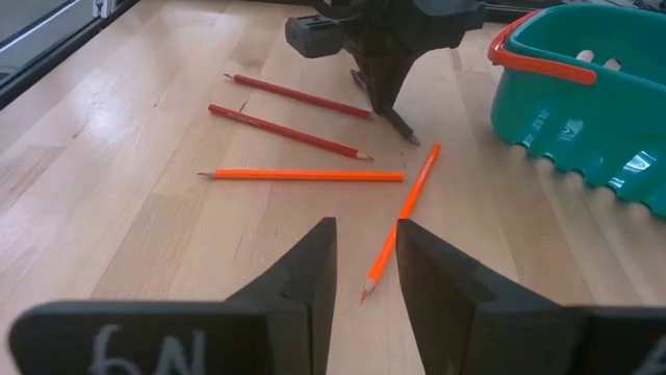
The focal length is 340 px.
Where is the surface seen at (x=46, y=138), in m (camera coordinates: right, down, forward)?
(-0.262, -0.044, 0.307)

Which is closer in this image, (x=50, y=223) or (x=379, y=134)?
(x=50, y=223)

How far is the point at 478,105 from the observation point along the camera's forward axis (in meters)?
0.38

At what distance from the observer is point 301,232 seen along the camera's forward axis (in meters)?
0.25

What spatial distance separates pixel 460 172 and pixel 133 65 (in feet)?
1.26

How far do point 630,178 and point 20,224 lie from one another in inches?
18.36

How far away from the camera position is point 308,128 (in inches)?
13.20

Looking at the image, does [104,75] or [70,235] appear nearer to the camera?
[70,235]

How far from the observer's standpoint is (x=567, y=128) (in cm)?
27.7

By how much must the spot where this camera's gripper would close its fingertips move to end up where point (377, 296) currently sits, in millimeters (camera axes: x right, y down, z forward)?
(18, 53, 112)

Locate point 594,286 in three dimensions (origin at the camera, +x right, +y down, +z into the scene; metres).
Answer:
(0.181, 0.070, 0.233)

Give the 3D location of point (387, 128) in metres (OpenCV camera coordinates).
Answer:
(0.054, -0.058, 0.342)

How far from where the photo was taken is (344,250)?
244 mm

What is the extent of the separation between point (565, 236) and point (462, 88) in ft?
0.69

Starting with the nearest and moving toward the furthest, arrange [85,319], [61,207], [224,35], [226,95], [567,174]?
[85,319], [61,207], [567,174], [226,95], [224,35]

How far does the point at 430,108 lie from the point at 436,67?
0.317 feet

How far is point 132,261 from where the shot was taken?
0.23 meters

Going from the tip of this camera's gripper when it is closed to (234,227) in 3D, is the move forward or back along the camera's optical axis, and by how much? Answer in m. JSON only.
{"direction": "forward", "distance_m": 0.143}

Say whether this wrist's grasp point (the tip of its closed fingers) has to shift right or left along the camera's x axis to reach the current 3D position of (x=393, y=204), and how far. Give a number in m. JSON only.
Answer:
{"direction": "right", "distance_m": 0.038}

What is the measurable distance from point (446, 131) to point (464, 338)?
0.30 metres

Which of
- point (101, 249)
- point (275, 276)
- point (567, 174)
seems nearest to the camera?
point (275, 276)

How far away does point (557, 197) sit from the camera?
289 mm

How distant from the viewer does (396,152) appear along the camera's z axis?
318 mm

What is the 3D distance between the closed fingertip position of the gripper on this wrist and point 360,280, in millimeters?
128

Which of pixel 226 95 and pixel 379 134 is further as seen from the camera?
pixel 226 95

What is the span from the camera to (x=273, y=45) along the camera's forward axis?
1.478 feet

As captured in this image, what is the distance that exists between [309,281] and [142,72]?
41.5 centimetres
